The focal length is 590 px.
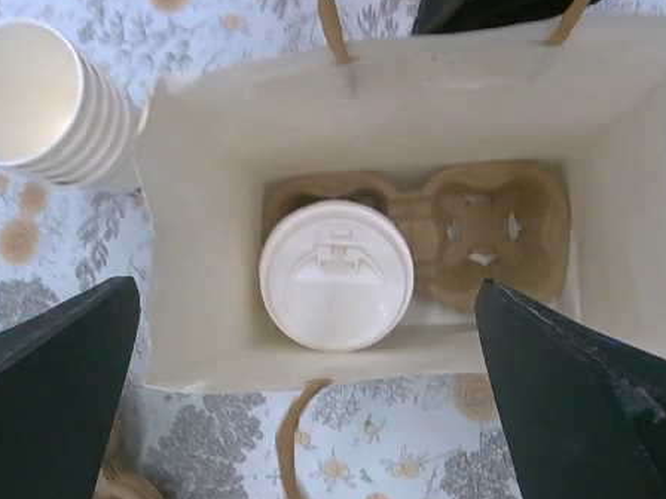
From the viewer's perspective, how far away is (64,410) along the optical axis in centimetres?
10.8

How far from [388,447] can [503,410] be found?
341mm

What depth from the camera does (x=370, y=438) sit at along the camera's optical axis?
0.458 meters

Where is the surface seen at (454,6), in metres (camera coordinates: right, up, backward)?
(0.040, 0.080, -0.189)

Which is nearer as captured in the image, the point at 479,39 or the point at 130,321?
the point at 130,321

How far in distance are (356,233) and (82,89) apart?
0.175 m

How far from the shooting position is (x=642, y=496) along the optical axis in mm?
79

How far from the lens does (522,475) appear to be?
0.123 m

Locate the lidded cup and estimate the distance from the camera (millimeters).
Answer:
(338,276), 334 millimeters

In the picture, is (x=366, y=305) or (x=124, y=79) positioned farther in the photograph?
(x=124, y=79)

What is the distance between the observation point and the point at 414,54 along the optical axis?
0.732 ft

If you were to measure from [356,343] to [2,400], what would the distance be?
0.265 metres

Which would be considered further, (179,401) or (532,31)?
(179,401)

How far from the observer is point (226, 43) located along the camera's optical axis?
0.502m

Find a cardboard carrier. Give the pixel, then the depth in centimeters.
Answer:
[503, 220], 37.0 centimeters

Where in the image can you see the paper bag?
(222, 115)

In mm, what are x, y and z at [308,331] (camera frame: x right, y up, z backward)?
(-14, -47, -340)

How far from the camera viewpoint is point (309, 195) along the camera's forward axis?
0.368 meters

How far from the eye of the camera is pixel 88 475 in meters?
0.120

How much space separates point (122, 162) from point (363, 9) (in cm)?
24.3
